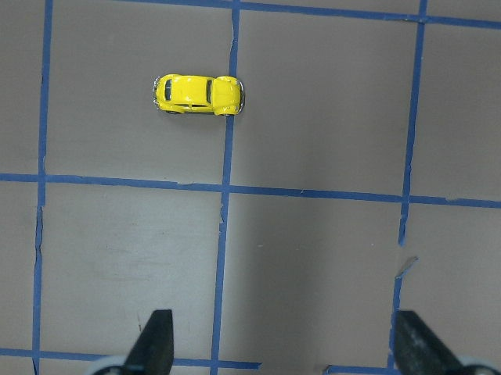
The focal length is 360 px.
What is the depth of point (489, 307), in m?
0.498
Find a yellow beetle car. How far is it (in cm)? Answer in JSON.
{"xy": [178, 94], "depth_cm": 44.0}
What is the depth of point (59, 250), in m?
0.483
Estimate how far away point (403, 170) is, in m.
0.486
